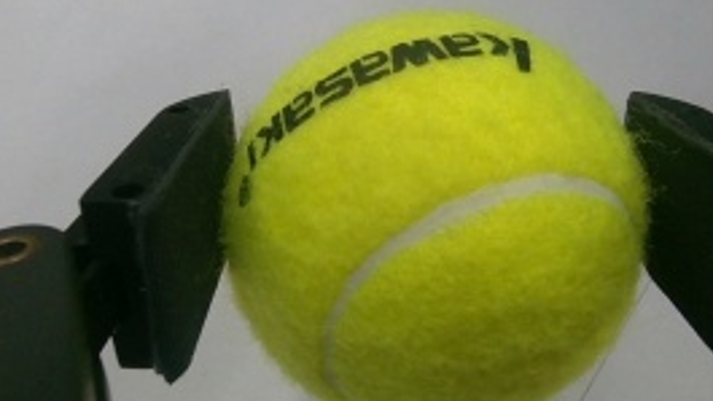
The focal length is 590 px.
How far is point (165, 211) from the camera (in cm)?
8.0
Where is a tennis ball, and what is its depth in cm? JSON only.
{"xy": [434, 195], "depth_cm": 7.7}
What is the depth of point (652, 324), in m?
0.21
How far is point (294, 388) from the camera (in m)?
0.19
